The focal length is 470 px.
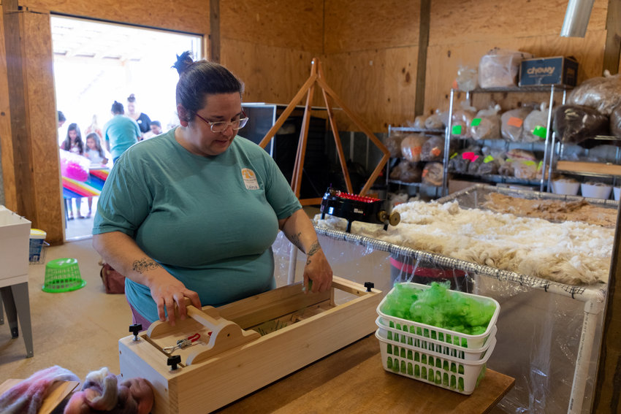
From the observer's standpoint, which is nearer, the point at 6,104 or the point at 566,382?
the point at 566,382

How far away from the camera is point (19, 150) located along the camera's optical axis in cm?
423

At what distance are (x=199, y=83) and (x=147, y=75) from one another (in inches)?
261

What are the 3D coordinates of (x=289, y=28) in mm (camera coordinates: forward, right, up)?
(6258, -275, 2352)

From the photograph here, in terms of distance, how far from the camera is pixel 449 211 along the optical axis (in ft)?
8.37

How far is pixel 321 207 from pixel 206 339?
1.25 m

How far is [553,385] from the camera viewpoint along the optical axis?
172cm

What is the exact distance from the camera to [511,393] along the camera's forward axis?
181cm

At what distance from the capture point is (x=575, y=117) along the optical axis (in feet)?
11.7

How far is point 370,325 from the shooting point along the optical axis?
1.27 meters

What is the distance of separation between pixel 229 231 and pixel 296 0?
567cm

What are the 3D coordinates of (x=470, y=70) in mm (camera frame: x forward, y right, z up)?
(4777, 1615, 1376)

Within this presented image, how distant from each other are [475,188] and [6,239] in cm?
292

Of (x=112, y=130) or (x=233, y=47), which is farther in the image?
(x=233, y=47)

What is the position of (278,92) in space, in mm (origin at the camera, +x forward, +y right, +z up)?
(6277, -421, 1518)

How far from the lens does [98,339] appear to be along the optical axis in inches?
107

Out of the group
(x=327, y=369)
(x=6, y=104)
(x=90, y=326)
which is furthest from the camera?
(x=6, y=104)

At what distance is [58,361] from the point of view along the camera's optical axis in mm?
2469

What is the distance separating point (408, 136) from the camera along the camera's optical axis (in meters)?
5.41

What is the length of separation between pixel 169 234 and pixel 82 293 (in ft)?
8.49

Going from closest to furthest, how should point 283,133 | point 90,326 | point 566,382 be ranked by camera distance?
point 566,382 < point 90,326 < point 283,133

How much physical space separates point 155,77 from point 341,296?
5.98 metres

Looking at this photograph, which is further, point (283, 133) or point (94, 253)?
point (283, 133)
